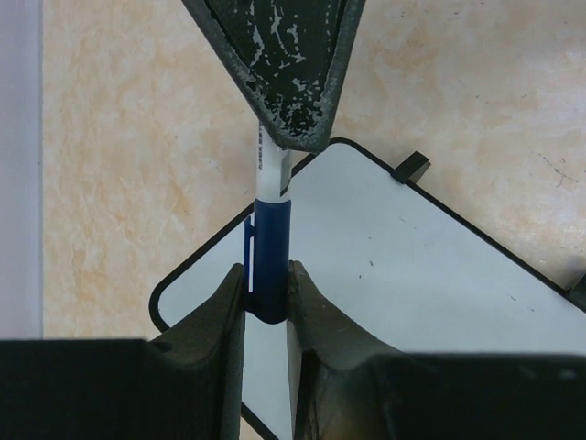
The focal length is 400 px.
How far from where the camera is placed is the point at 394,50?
343mm

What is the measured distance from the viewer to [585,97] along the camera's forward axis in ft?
0.967

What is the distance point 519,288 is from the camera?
0.934 feet

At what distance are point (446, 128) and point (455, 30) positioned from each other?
0.253 feet

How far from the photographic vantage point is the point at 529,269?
0.293 metres

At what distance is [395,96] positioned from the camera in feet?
1.136

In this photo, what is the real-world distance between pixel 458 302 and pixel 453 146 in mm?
132

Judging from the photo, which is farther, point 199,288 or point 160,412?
point 199,288

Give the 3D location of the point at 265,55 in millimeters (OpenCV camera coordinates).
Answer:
(-6, -35, 84)

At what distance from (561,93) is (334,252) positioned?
0.670 feet

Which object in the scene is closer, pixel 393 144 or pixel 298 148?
pixel 298 148

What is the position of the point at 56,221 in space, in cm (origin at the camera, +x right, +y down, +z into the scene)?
(-33.9, 0.2, 54.3)

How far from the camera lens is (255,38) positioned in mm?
82

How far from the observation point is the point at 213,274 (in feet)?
0.839

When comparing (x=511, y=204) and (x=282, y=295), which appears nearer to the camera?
(x=282, y=295)

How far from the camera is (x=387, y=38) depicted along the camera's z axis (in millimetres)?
344

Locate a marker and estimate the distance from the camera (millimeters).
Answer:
(271, 179), 114 millimeters

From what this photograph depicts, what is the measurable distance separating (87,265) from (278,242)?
493mm
